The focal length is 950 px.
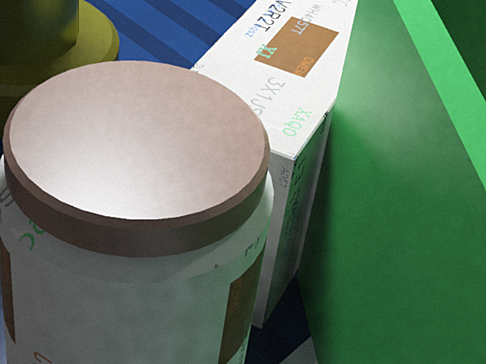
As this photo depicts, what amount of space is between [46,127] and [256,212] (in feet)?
0.23

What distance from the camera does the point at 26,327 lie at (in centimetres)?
30.2

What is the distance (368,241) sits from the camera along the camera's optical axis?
342 mm

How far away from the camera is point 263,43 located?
1.370ft

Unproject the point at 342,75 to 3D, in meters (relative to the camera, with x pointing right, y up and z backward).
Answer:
(0.039, 0.042, -0.374)

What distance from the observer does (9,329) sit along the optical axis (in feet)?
1.04

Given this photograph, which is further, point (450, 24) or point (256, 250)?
point (450, 24)

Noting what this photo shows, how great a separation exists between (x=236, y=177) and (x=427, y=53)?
71 millimetres

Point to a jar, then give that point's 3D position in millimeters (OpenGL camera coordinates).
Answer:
(132, 218), at (-30, -10, -262)

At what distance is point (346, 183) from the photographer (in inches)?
14.52

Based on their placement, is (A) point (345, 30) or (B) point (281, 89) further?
(A) point (345, 30)

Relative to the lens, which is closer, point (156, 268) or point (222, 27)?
point (156, 268)

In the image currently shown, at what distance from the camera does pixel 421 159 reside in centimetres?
29.1

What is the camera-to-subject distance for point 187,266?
27.5 centimetres

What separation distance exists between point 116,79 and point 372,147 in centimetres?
9.4

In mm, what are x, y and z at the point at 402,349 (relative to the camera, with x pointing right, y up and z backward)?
(52, -54, -308)

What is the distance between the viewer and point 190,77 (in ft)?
1.03

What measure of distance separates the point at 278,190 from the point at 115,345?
109mm
